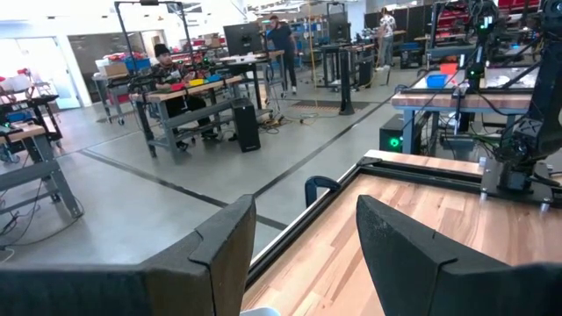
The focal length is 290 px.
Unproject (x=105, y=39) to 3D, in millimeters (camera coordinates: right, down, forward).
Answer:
(-3561, -2441, 5659)

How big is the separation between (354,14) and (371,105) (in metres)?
2.192

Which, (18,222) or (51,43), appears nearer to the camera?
(18,222)

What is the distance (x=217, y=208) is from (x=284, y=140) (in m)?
1.642

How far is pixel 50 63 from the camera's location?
5385 millimetres

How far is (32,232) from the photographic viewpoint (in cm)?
251.5

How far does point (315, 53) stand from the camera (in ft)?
19.854

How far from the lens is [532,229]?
54.8cm

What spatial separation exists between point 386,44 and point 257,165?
4224 millimetres

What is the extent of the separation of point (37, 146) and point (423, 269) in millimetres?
3274

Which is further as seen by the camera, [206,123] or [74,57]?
[74,57]

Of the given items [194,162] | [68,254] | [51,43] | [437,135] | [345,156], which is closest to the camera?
[68,254]

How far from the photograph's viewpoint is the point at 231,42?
435.6 cm

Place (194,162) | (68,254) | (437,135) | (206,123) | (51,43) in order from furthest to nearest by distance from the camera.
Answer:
(51,43), (206,123), (194,162), (437,135), (68,254)

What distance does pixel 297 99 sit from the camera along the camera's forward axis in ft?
19.168

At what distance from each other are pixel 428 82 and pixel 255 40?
10.781 ft

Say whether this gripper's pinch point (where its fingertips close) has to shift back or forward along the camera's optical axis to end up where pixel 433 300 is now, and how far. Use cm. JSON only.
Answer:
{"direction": "back", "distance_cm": 4.8}

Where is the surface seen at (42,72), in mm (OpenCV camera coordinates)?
(-4581, -1678, 5361)

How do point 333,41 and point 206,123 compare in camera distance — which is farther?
point 333,41

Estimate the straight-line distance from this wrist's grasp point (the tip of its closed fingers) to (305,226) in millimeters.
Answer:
551

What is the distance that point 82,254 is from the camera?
7.028 ft

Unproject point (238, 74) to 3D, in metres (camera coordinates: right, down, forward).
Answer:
(-0.652, -1.265, 4.167)

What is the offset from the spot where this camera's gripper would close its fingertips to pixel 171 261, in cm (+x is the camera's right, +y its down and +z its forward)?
(-3.4, 0.2, -5.0)

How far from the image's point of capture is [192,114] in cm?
348.6

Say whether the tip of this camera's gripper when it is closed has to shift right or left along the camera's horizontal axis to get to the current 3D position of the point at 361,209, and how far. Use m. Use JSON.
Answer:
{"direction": "right", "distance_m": 0.017}

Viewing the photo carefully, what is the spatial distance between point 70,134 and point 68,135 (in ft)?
0.151

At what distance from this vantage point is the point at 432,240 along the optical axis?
0.231ft
